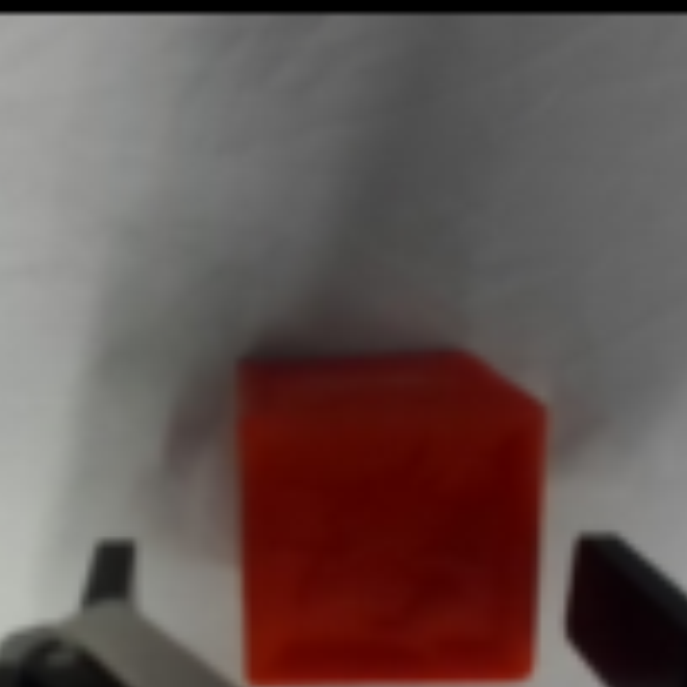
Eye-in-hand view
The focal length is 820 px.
Question: how far away is point (670, 623) from the camera in this shot
Answer: approx. 0.124 meters

Question: Figure out whether point (663, 468) or the red cube at pixel (394, 515) is nearer the camera.
Answer: the red cube at pixel (394, 515)

Question: Range to point (225, 165)?
Answer: approx. 0.184 meters

Question: Depth to point (319, 670), please.
Answer: approx. 0.151 meters

Question: Need to know if point (623, 596) is further from the camera than point (616, 70). True or false?
Answer: false

Question: Report the depth value at point (319, 427).
Answer: approx. 0.146 meters

Question: Taking depth into account, what's the distance between point (663, 468) and the red cube at pixel (394, 515)?
Answer: approx. 0.087 meters

